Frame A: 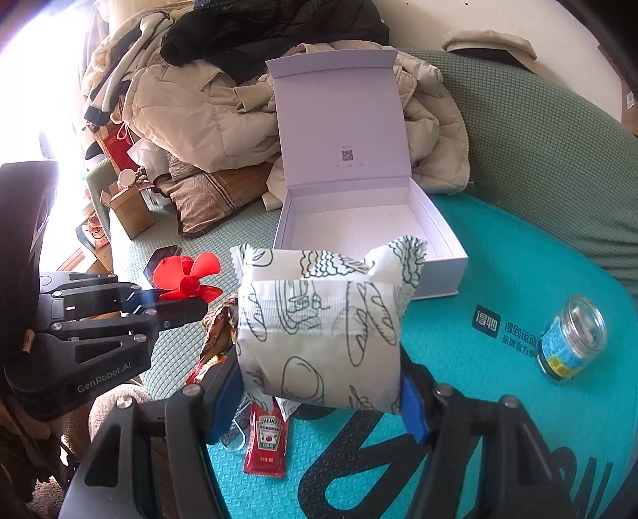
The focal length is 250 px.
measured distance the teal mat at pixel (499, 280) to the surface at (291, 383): 33.1 cm
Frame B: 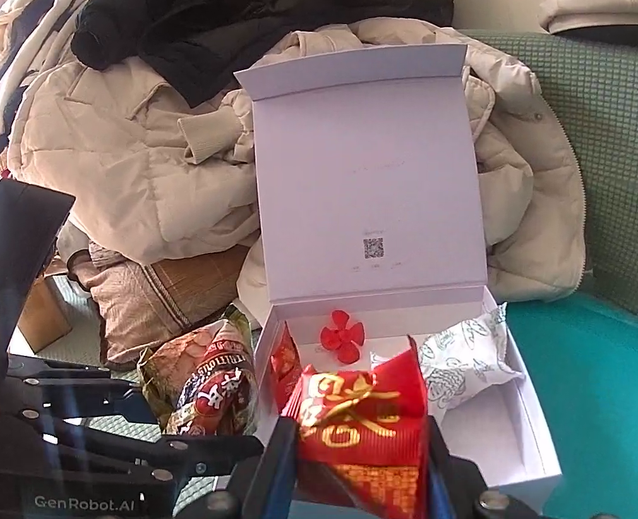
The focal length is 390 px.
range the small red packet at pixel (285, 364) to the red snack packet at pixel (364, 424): 23.7 cm
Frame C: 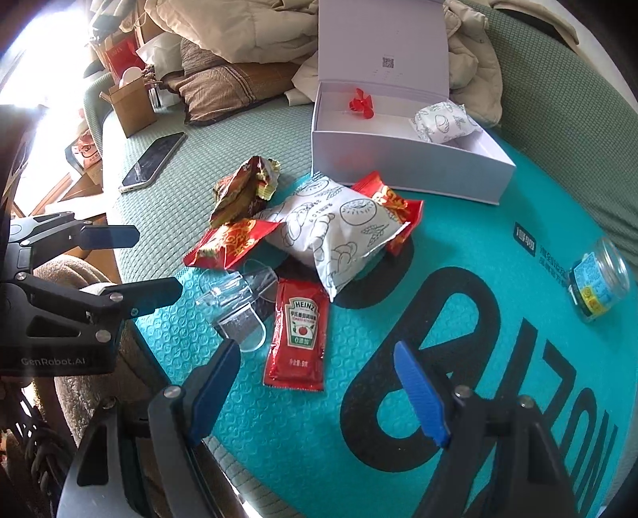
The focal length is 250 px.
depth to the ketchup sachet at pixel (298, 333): 14.8 cm
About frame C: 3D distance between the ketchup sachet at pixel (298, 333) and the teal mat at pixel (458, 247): 16.2 cm
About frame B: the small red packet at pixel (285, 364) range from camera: 32.3 cm
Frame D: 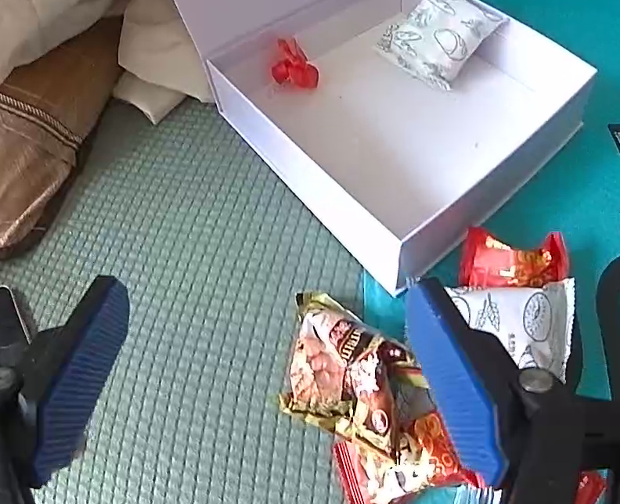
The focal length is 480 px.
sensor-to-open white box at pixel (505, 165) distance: 27.6 cm
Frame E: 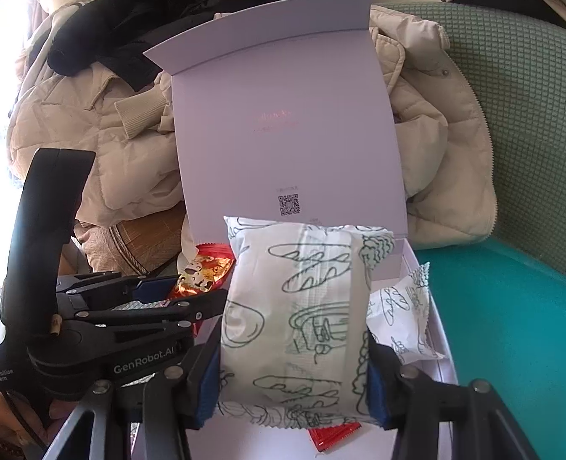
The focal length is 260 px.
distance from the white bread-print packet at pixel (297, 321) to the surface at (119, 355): 7.1 cm
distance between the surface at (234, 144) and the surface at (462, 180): 25.6 cm
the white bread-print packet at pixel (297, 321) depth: 8.4 cm
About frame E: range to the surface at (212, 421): 17.3 cm
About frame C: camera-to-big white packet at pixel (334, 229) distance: 15.3 cm
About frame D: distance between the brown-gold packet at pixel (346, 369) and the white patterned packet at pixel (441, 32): 27.2 cm
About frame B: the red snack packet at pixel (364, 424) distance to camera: 9.4 cm
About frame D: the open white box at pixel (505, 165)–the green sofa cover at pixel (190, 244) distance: 21.7 cm
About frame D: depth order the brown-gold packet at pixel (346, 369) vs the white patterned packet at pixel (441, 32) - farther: the white patterned packet
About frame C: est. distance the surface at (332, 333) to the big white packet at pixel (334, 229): 6.9 cm
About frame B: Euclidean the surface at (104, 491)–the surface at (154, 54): 53.5 cm
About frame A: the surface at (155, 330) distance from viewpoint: 11.5 cm
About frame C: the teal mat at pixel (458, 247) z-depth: 19.7 cm
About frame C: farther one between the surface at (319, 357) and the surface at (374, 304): the surface at (374, 304)
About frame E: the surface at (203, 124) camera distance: 24.3 cm
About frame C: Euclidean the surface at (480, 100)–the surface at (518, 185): 19.9 cm
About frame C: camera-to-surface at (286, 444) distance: 12.3 cm
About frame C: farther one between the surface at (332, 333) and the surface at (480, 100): the surface at (480, 100)
